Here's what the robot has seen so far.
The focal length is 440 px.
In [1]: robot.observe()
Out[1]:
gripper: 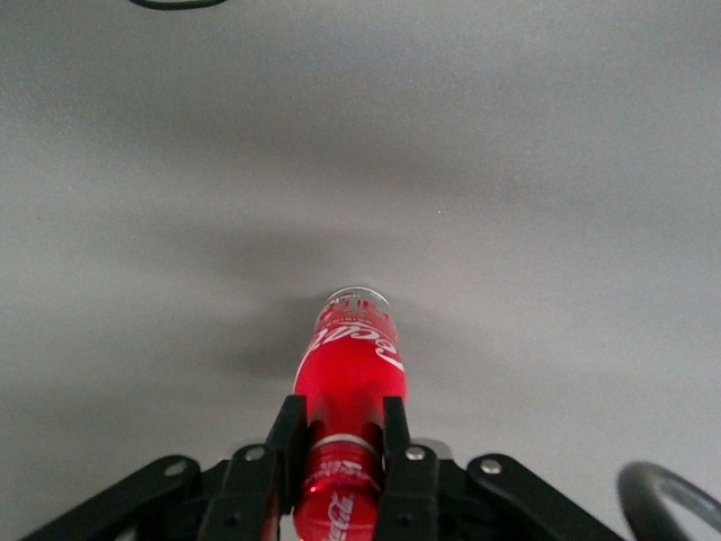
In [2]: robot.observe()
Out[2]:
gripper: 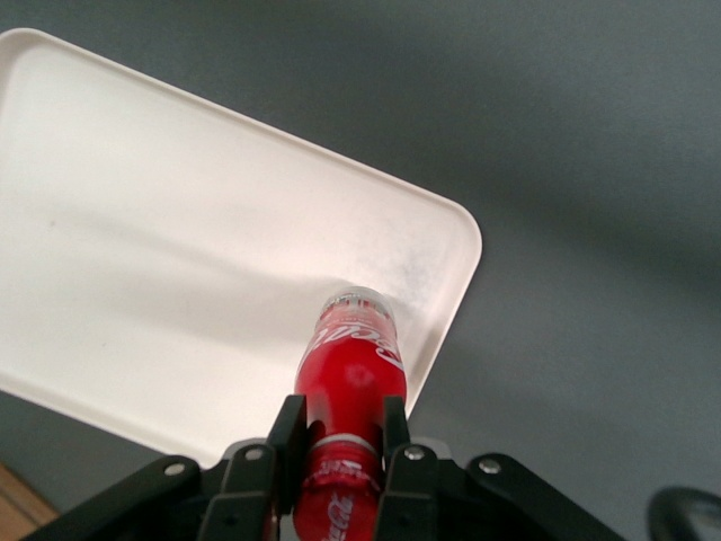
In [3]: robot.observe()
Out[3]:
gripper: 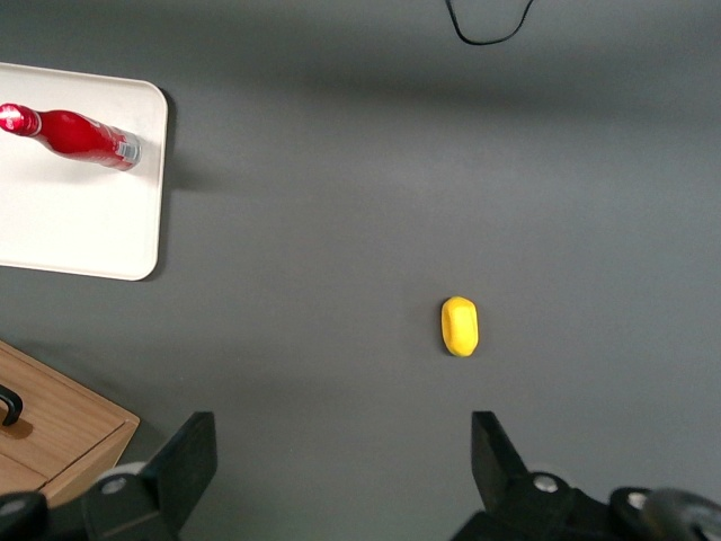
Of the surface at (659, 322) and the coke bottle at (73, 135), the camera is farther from the surface at (659, 322).
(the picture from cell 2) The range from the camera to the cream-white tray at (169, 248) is 0.33 m.
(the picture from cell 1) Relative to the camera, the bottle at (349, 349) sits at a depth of 0.18 m.
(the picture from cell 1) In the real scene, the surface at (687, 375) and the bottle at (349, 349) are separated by 0.28 m, point to point.
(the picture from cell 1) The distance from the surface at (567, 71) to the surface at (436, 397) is 0.23 m.
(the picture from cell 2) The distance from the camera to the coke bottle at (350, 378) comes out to 0.16 m.
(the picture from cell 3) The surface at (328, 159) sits 0.59 m from the camera.
